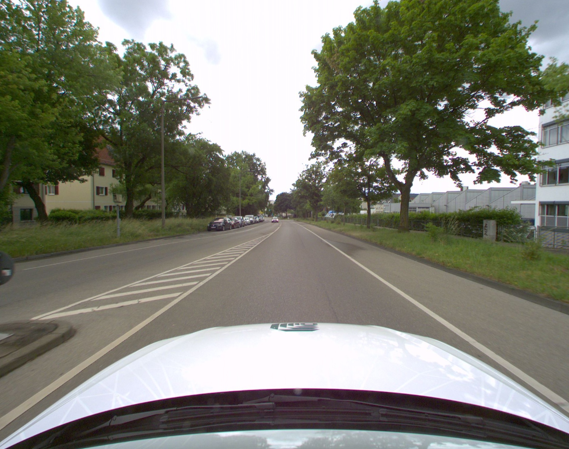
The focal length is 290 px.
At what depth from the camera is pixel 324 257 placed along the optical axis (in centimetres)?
1060

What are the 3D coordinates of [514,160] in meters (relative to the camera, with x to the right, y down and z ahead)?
(10.37, -2.83, 12.66)

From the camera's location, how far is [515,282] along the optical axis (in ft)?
18.3

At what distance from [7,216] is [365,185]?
2348 cm

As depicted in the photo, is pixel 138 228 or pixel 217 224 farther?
pixel 217 224

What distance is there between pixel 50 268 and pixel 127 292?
5402 mm

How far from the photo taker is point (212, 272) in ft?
26.9

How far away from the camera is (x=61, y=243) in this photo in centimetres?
1346

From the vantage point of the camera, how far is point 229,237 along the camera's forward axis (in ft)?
71.3

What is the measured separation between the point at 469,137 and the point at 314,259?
8.10 metres

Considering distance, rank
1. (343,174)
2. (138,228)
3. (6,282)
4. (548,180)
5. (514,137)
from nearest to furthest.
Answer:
(6,282) < (514,137) < (138,228) < (343,174) < (548,180)

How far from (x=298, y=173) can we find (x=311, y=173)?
13.3ft

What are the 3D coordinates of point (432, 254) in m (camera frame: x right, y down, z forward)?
(4.75, 0.94, 9.16)

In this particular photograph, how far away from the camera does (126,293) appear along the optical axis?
239 inches

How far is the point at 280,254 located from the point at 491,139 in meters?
12.3

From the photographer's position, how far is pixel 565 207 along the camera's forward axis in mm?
27208

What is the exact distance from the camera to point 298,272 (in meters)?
8.06

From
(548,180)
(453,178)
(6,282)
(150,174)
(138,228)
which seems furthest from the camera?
(150,174)

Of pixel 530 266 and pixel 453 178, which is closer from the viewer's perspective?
pixel 530 266

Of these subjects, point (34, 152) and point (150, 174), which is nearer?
point (34, 152)

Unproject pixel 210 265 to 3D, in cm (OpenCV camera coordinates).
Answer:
(-237, 130, 938)

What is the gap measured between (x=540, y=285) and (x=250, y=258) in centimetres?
807

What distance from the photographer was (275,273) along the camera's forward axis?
7791 mm
